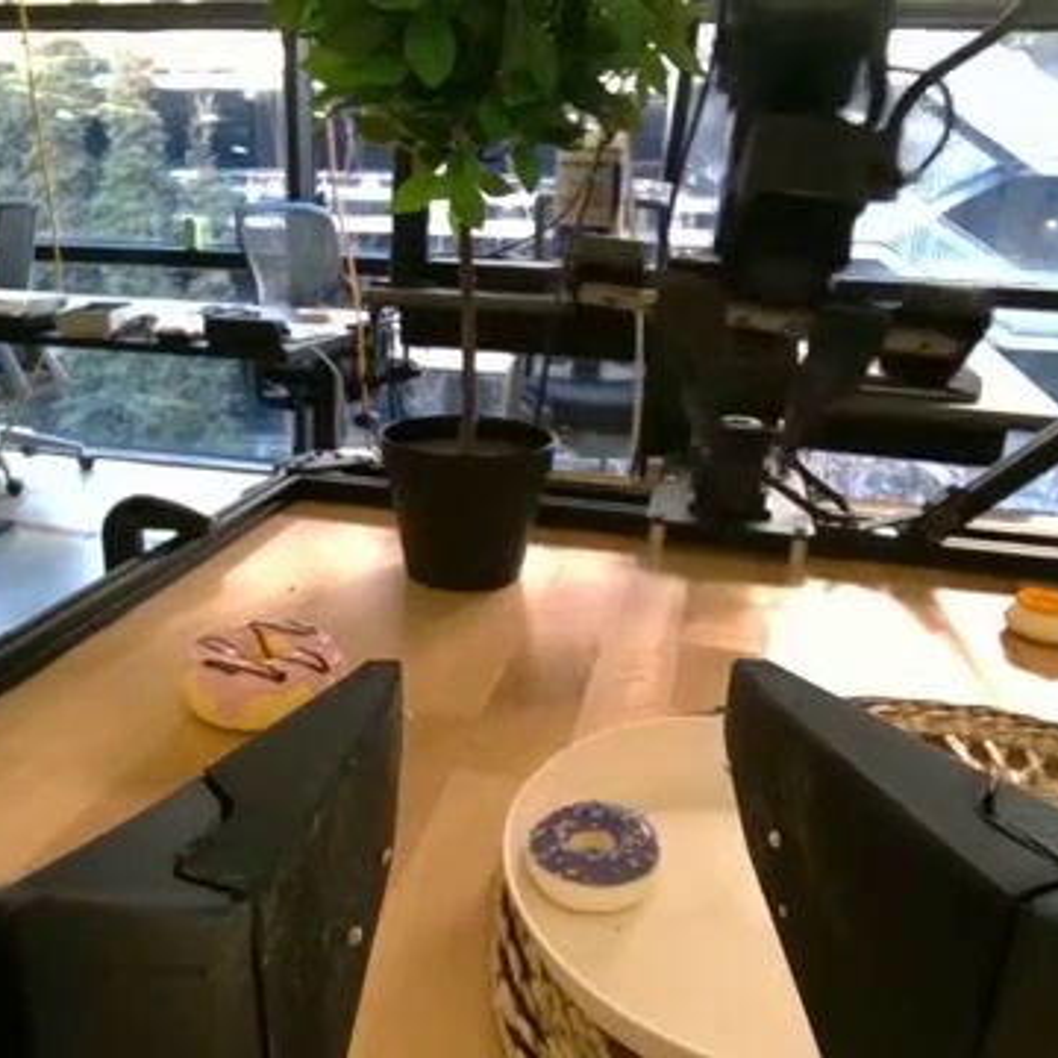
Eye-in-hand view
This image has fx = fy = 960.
### Hey, how wide's the donut at (x=592, y=850)? Roughly is fine.
2 inches

### Let me know the depth of the donut at (x=592, y=850).
1: 13 inches
2: 8 inches
1: 13 inches

